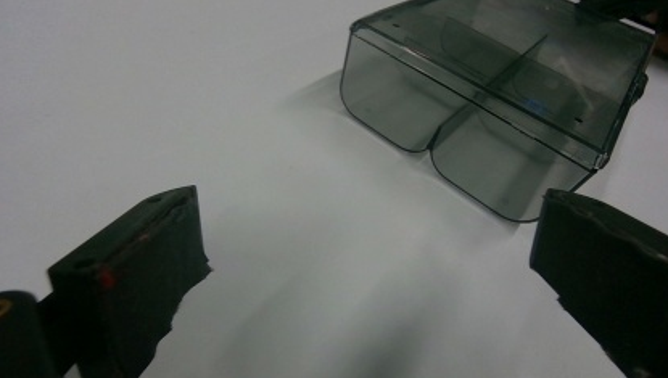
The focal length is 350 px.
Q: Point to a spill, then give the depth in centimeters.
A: no spill in view
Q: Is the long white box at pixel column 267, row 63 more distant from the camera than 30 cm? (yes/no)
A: not visible
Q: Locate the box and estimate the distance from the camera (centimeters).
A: column 493, row 102, 14 cm
